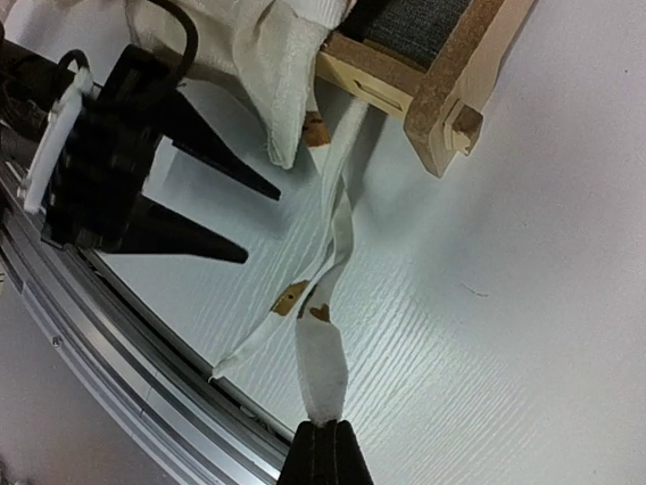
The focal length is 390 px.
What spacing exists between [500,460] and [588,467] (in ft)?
0.205

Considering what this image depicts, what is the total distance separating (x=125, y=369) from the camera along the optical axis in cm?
29.0

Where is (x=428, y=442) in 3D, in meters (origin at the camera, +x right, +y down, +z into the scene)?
(0.066, 0.126, 0.219)

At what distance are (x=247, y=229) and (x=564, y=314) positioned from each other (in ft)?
0.668

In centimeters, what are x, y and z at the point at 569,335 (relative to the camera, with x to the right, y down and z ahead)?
(14.0, 5.3, 18.9)

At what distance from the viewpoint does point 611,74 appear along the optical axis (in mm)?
171

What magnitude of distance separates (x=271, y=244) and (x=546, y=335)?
177mm

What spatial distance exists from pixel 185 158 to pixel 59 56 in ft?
0.835

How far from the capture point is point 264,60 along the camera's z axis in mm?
146

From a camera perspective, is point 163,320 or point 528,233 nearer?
point 528,233

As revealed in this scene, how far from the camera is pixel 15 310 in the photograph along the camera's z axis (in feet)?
1.181

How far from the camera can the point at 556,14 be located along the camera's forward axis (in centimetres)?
18.0

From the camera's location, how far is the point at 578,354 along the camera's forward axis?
7.35 inches

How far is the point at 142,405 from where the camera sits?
0.935ft

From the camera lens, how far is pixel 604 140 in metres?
0.177

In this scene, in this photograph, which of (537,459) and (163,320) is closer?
(537,459)

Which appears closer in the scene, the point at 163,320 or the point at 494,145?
the point at 494,145

